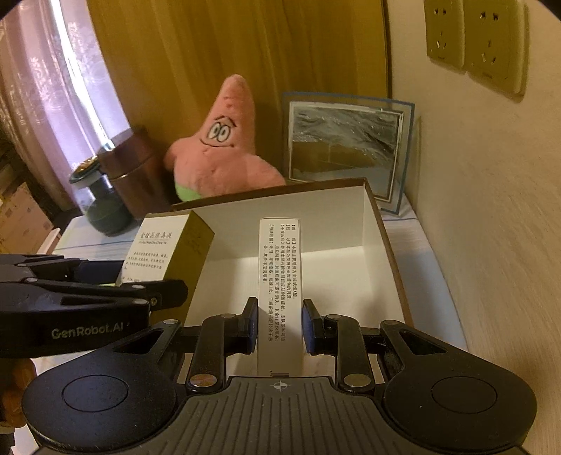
How far does the camera sit from pixel (x=65, y=183)? Reply in plain English.
Answer: I'd say 143.8 cm.
What is the distance between pixel (x=208, y=218) and pixel (x=120, y=331), measured point to point? Reply in plain English.
Answer: Estimated: 24.9 cm.
Work out how far pixel (x=392, y=55) is from the camera's viewpoint. Reply in plain English.
Answer: 33.2 cm, roughly.
Which object has the greater depth, pixel (x=274, y=117) or pixel (x=304, y=239)? Reply in plain English.
Answer: Pixel (x=274, y=117) is the farther one.
Camera distance of pixel (x=120, y=331)? Reply in plain English.
Answer: It's roughly 9.5 cm from the lens.
Tell me: pixel (x=208, y=218) or pixel (x=80, y=133), which is nearer the camera? Reply in plain English.
Answer: Pixel (x=208, y=218), by the look of it.
Estimate the distance that separates pixel (x=304, y=239) and pixel (x=80, y=133). Reply in plain English.
Answer: Straight line: 166.3 cm.
